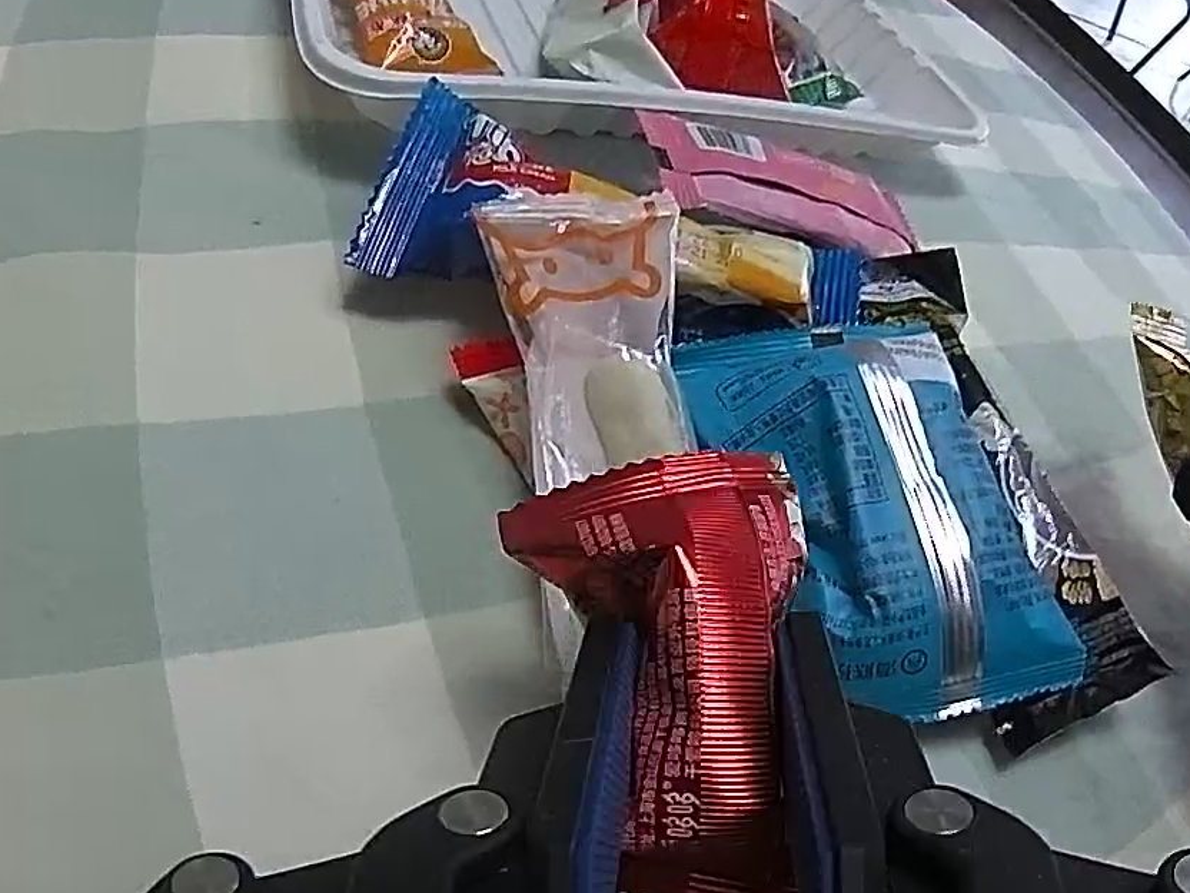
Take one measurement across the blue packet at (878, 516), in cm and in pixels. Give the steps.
Real size ≈ 10.1 cm
Edge pixels: (789, 331), (972, 710)
Apparent size = √((972 − 789)² + (710 − 331)²) = 421 px
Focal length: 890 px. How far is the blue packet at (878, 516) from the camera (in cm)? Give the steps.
Distance = focal length × real size / apparent size = 890 × 10.1 / 421 = 21.4 cm
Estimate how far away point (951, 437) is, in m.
0.211
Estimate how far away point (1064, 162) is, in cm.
46.8
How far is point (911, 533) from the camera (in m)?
0.194
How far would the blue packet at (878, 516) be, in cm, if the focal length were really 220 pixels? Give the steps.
Distance = focal length × real size / apparent size = 220 × 10.1 / 421 = 5.3 cm
